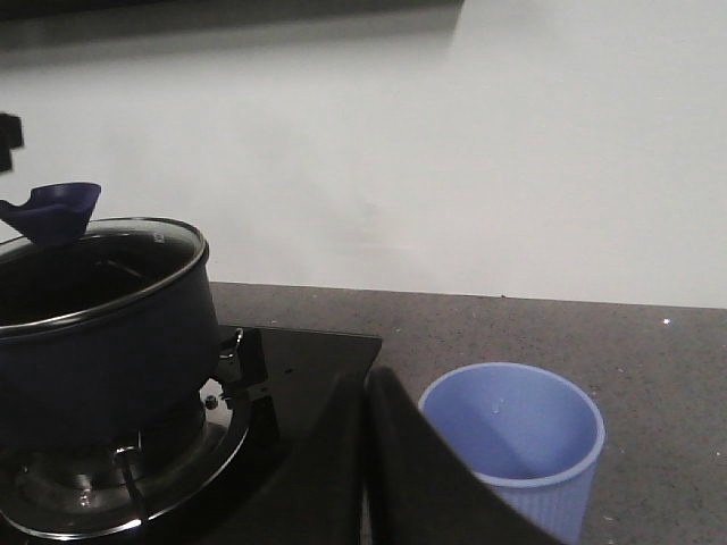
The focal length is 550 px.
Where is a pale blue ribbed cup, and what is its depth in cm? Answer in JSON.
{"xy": [520, 425], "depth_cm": 29.4}
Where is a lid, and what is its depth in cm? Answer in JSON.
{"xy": [69, 292], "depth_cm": 38.8}
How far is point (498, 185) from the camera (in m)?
0.534
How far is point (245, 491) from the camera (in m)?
0.365
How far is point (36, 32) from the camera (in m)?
0.613
